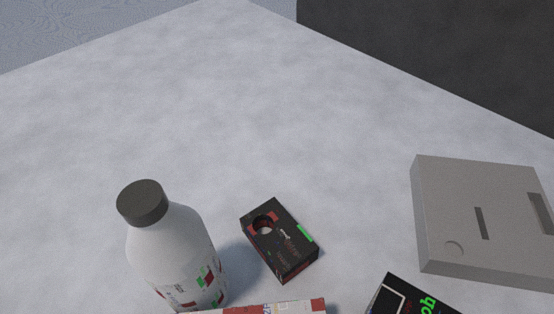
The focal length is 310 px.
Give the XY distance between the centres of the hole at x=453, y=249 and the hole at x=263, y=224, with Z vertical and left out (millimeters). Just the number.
202
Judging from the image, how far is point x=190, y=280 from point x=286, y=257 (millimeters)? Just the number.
115
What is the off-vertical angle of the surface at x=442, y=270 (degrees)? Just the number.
0
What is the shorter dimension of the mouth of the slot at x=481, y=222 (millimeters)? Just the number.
7
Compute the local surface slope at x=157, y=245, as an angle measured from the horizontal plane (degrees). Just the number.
64
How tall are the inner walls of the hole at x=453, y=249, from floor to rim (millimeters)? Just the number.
5
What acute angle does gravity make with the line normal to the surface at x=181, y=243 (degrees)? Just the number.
64
